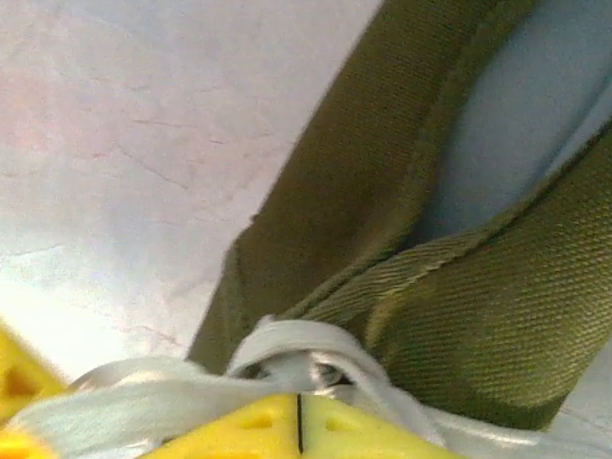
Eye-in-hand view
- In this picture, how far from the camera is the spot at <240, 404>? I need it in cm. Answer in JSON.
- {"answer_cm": 8.9}
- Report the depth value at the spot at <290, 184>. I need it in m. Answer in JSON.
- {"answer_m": 0.139}
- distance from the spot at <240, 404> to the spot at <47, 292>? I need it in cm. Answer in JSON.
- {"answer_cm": 25.6}
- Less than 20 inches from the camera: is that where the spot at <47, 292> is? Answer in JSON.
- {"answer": true}
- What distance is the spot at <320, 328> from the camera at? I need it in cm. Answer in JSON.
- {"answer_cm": 10.0}
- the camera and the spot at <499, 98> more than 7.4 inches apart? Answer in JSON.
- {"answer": false}
